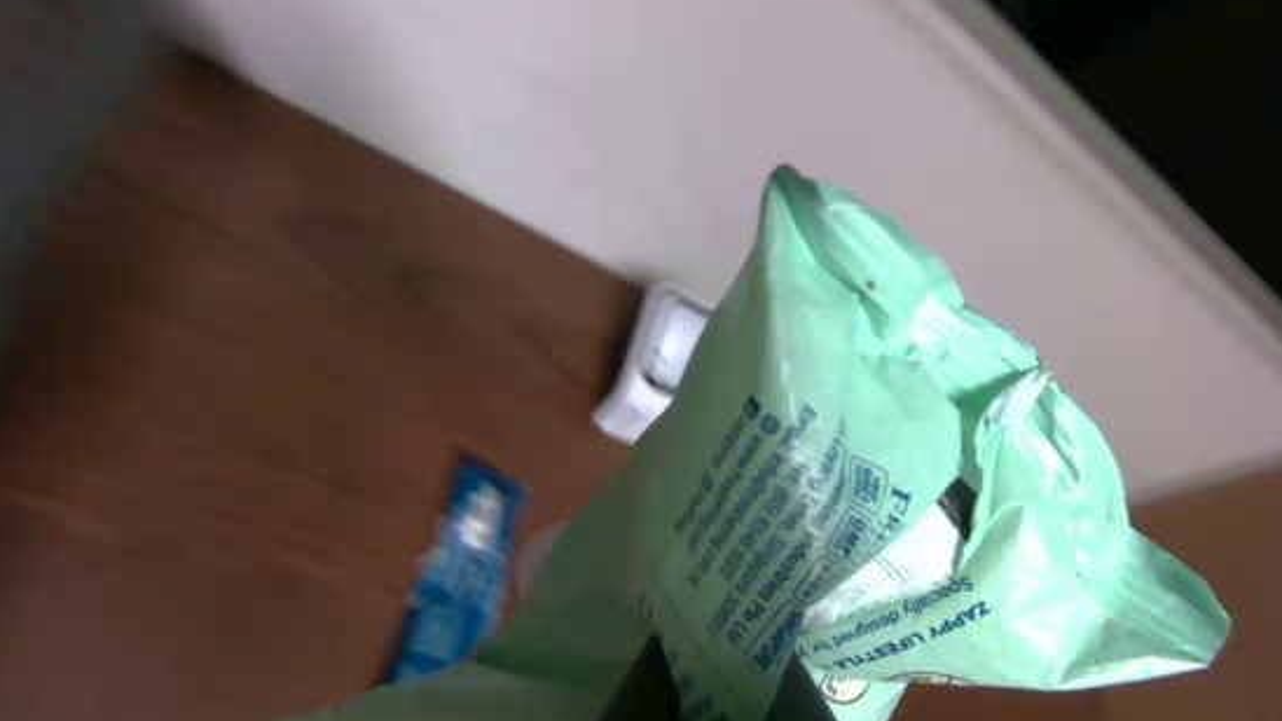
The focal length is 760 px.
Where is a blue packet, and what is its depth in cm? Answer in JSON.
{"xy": [455, 600], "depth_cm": 54.0}
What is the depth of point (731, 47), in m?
0.520
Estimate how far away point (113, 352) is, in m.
0.466
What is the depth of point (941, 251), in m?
0.676
